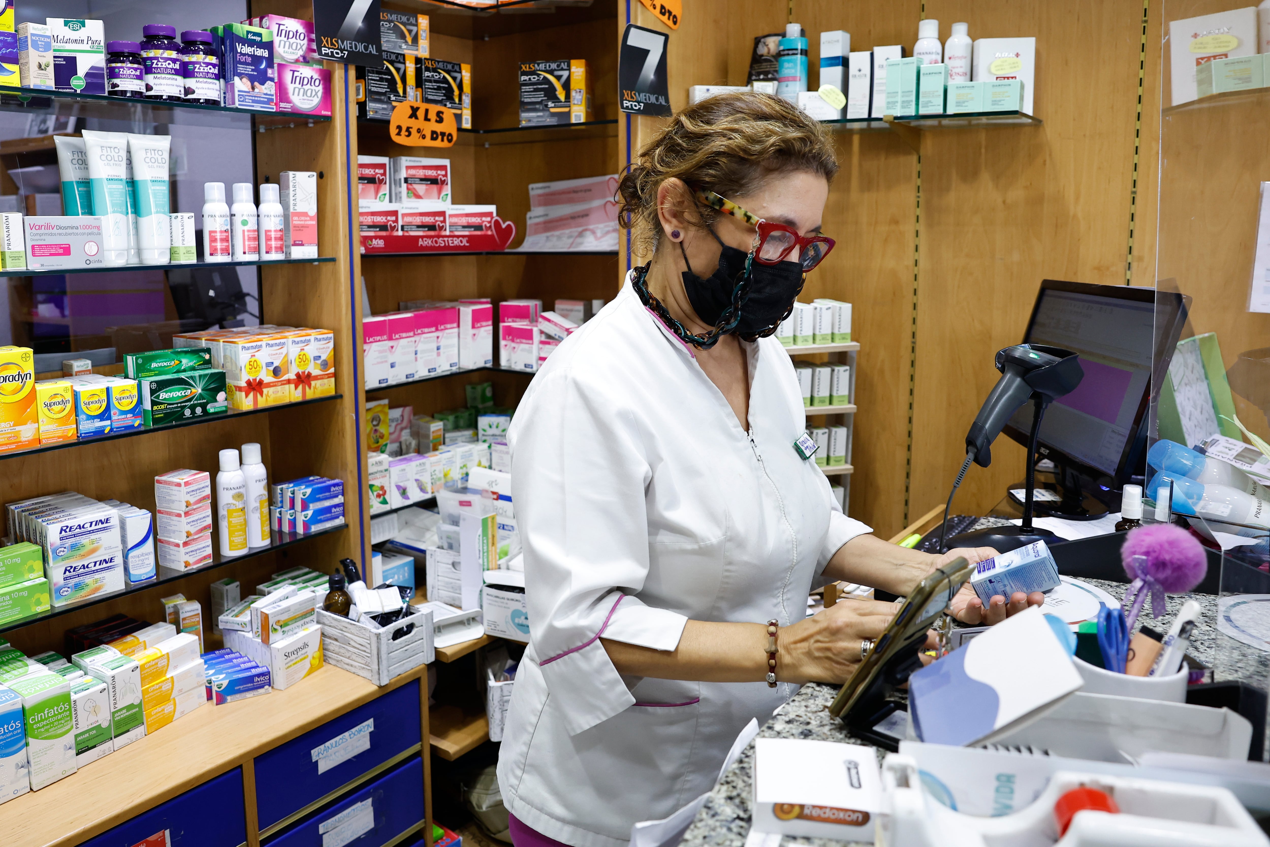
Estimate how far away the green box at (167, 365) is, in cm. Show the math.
Edges: (125, 367), (210, 357)
Physical size ≈ 22.6 cm
Size in the image = √((210 − 125)² + (367 − 357)²) = 86 px
Focal length ≈ 890 px
Distance from the camera = focal length × physical size / size in the image = 890 × 22.6 / 86 = 233.9 cm
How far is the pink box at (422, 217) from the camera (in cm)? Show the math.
Edges: (398, 218), (446, 217)
Physical size ≈ 16.7 cm
Size in the image = √((446 − 398)² + (218 − 217)²) = 48 px
Distance from the camera = focal length × physical size / size in the image = 890 × 16.7 / 48 = 309.6 cm
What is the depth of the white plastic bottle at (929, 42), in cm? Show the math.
Edges: (927, 19), (928, 64)
Physical size ≈ 16.2 cm
Size in the image = √((928 − 927)² + (64 − 19)²) = 45 px
Distance from the camera = focal length × physical size / size in the image = 890 × 16.2 / 45 = 320.4 cm
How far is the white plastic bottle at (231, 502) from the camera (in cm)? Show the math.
Edges: (228, 448), (232, 556)
Physical size ≈ 30.1 cm
Size in the image = √((232 − 228)² + (556 − 448)²) = 108 px
Distance from the camera = focal length × physical size / size in the image = 890 × 30.1 / 108 = 248.0 cm
